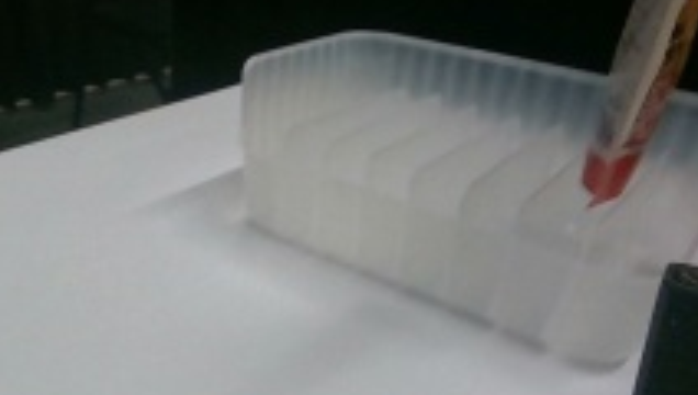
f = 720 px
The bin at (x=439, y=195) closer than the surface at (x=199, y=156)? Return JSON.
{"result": true}

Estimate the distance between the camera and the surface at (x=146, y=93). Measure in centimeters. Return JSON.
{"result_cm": 271.3}

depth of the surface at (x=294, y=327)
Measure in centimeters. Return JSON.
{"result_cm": 33.0}

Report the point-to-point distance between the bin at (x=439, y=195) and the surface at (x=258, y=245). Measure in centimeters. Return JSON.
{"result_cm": 11.0}

